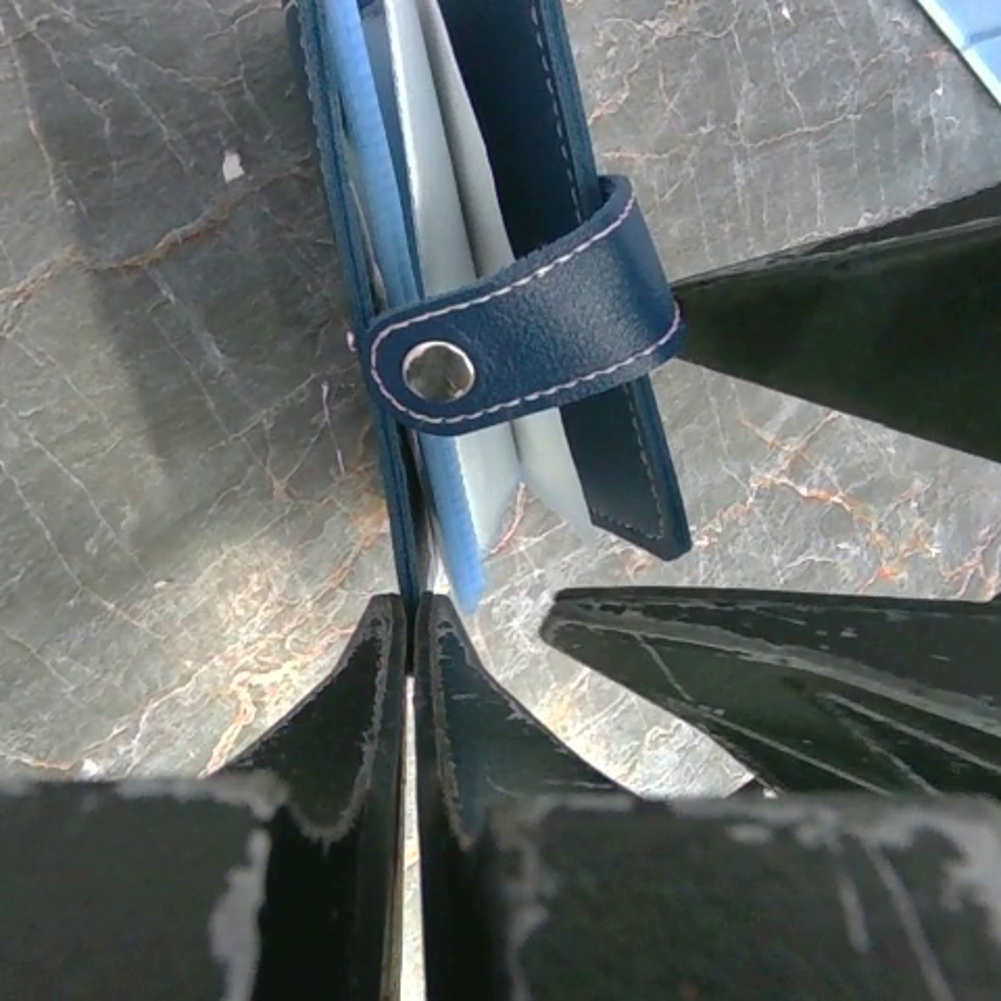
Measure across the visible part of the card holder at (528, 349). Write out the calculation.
Actual size ≈ 4.0 cm
Edge pixels: (350, 309), (653, 249)
Apparent size = √((653 - 350)² + (309 - 249)²) = 309 px
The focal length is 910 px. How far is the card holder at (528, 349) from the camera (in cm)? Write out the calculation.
Depth = focal length × actual size / apparent size = 910 × 4.0 / 309 = 11.8 cm
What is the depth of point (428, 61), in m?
0.122
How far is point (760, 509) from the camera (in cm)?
27.3
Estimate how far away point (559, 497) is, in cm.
15.3
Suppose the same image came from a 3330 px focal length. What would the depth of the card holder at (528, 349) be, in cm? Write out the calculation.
Depth = focal length × actual size / apparent size = 3330 × 4.0 / 309 = 43.1 cm
